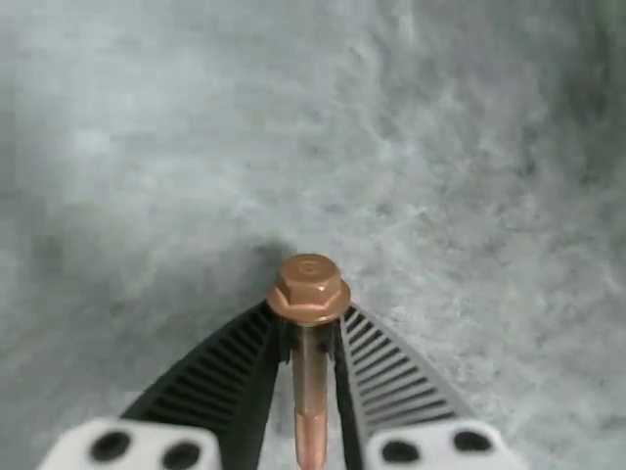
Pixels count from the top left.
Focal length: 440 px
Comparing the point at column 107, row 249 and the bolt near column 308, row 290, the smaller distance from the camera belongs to the bolt near column 308, row 290.
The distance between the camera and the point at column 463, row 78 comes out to 105 millimeters.
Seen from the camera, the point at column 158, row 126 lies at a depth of 114 millimeters.
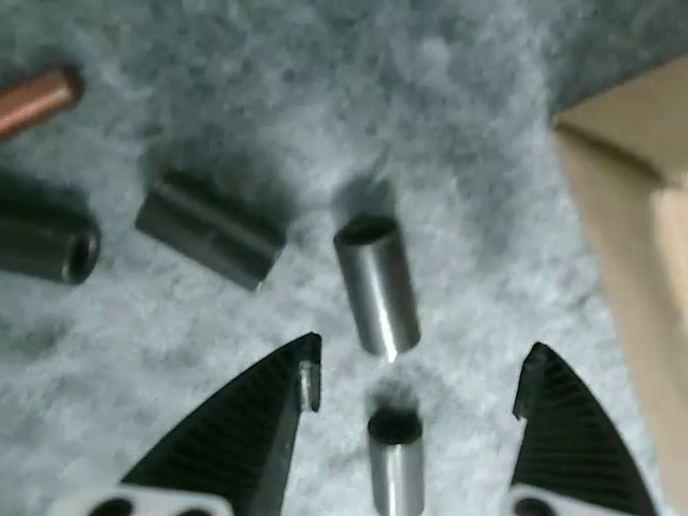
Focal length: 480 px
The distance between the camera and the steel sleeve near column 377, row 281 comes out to 122 millimeters.
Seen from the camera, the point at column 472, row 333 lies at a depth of 144 millimeters.
